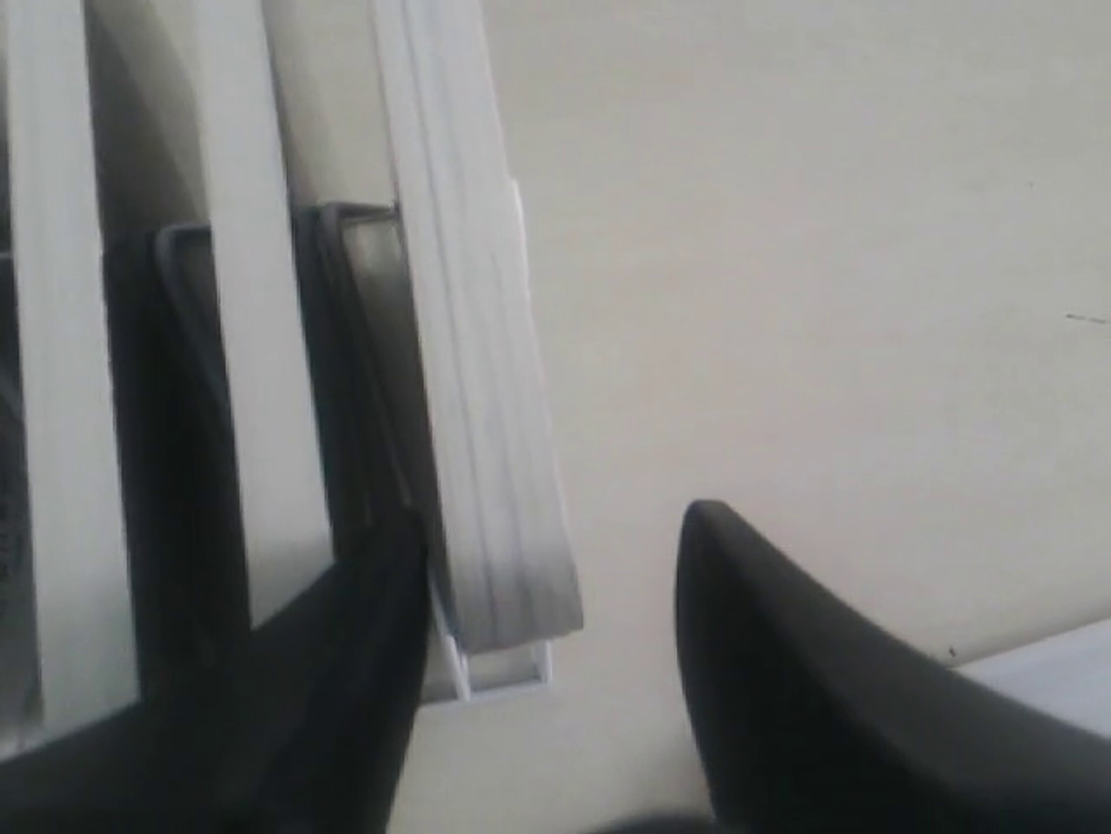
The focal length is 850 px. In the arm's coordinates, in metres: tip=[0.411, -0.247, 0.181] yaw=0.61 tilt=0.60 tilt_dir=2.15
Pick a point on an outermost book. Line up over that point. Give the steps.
Outermost book: at (478, 419)
Spot straight below the gripper: (564, 606)
Error right in the image ≈ -0.011 m
Error up in the image ≈ 0.024 m
Image right, in the arm's axes = (cos(yaw), sin(yaw)) = (cos(0.61), sin(0.61)) = (0.820, 0.573)
Image up, in the arm's axes = (-sin(yaw), cos(yaw)) = (-0.573, 0.820)
Move = error right · image right + error up · image up = -0.011 · (0.820, 0.573) + 0.024 · (-0.573, 0.820) = (-0.023, 0.013) m
Target = tip + move = (0.411, -0.247) + (-0.023, 0.013) = (0.388, -0.234) m
Length of the move = √((-0.023)² + 0.013²) = 0.026 m
Lined up already (within 0.02 m)? 0.026 ≥ 0.02, so no
